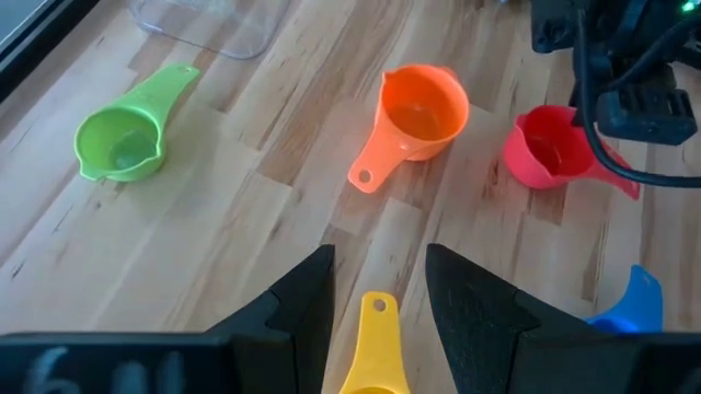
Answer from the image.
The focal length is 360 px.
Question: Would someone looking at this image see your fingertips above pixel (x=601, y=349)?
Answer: Yes.

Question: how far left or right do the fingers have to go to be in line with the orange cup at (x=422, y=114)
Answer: Right 6.3 cm.

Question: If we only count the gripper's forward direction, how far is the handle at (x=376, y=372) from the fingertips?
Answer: Roughly 10.1 cm.

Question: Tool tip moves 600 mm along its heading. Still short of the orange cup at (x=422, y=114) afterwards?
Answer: No.

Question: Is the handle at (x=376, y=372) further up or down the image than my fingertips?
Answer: Down.

